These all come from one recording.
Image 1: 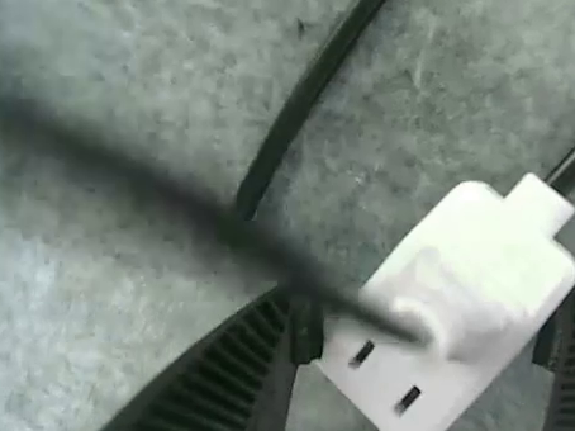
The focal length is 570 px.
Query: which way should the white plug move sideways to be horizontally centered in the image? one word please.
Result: Left.
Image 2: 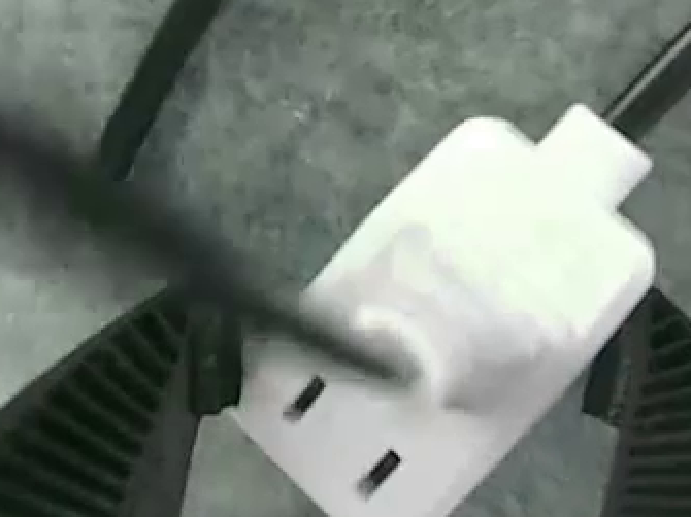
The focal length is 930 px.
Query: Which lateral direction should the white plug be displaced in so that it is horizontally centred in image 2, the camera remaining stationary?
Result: Left.
